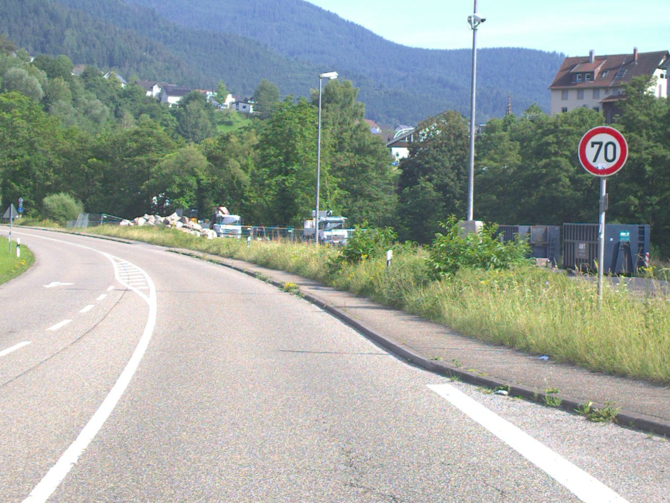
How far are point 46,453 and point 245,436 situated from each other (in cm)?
172

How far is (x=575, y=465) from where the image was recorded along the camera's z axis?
37.3ft

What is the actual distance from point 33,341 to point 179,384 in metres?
8.46

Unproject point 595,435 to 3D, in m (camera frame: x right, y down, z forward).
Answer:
(2.09, 1.47, 13.18)

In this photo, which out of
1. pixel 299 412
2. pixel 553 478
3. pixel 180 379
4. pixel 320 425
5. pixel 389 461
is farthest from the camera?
pixel 180 379

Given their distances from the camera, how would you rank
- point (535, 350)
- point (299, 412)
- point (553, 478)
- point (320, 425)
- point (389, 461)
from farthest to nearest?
point (535, 350) → point (299, 412) → point (320, 425) → point (389, 461) → point (553, 478)

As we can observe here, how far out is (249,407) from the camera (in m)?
15.5

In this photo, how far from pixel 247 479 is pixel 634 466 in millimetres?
2706

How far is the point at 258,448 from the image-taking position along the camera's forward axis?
12463mm

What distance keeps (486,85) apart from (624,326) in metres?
21.4

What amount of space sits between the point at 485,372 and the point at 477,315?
7.58 metres

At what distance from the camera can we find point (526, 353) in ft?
68.0

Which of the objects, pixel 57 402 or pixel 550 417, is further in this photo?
pixel 57 402

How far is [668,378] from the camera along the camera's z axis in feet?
52.0

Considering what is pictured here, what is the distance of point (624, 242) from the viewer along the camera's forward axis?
261ft

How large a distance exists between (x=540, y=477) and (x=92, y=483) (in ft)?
9.70

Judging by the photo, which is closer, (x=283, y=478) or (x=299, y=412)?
(x=283, y=478)

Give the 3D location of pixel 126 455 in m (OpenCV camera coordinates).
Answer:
(-1.53, 1.49, 12.07)

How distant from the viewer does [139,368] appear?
20.3 meters

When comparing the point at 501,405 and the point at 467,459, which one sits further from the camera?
the point at 501,405

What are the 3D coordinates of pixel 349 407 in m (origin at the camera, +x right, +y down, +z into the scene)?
(0.14, 1.45, 15.28)

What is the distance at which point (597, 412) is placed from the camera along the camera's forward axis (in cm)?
1404

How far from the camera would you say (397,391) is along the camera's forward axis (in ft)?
55.9
